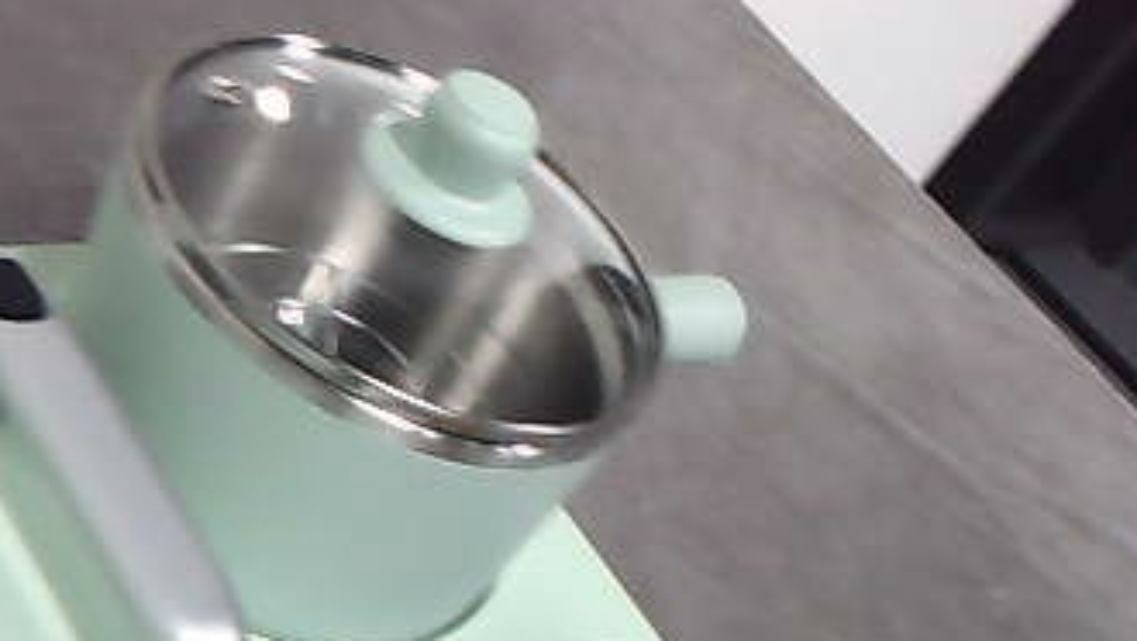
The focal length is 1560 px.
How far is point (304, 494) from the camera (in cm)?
38.8
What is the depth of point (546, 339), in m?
0.432
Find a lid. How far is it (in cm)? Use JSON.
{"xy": [363, 215], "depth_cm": 40.7}
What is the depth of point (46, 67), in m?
0.649
